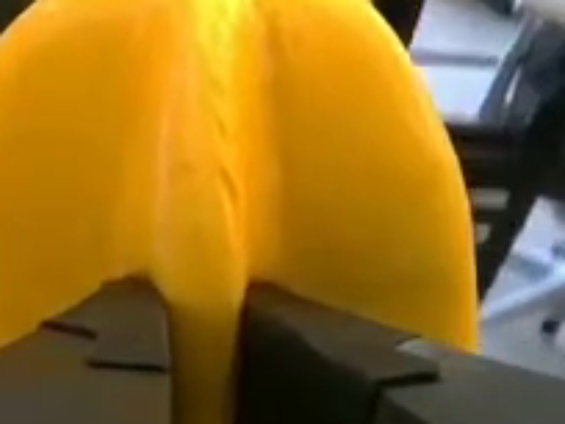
- how far away is the star fruit at (195, 394) from the camera in this shot
- About 98 mm.
- Estimate depth: point (552, 87).
- About 1021 mm.
- From point (303, 137), how far is the star fruit at (195, 394)?
- About 32 mm.
- camera to point (250, 67) longer than camera to point (322, 417)?
- Yes.
- Could you estimate how far point (139, 350) is from the camera?
- About 71 mm.
- Tell me the distance between the camera and point (303, 137).
- About 107 mm.
